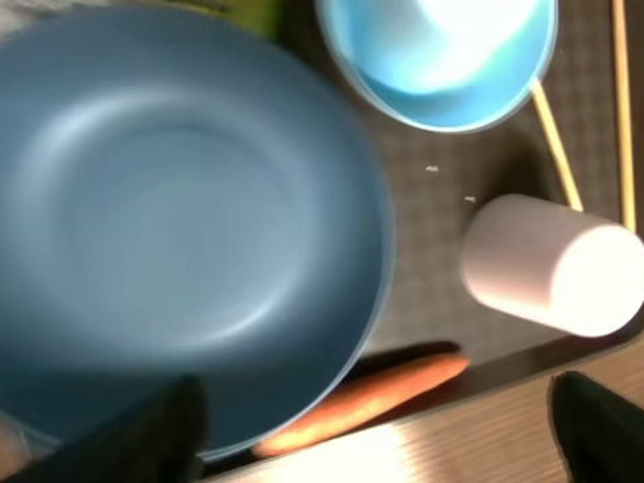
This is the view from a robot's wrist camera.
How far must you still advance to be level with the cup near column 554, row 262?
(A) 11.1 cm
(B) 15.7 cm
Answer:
(A) 11.1 cm
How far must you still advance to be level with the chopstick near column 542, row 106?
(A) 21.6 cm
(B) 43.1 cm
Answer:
(A) 21.6 cm
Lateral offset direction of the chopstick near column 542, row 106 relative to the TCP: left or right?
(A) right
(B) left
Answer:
(A) right
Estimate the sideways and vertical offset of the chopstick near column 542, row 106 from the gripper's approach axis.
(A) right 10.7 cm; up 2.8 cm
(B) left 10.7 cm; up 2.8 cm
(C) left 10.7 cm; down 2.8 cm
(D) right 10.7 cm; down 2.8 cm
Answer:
(A) right 10.7 cm; up 2.8 cm
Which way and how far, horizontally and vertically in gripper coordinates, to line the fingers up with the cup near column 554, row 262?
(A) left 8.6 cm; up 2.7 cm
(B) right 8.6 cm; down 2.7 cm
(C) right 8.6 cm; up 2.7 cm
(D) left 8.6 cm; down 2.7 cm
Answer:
(B) right 8.6 cm; down 2.7 cm
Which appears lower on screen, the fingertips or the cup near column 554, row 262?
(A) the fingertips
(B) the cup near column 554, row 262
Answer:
(A) the fingertips
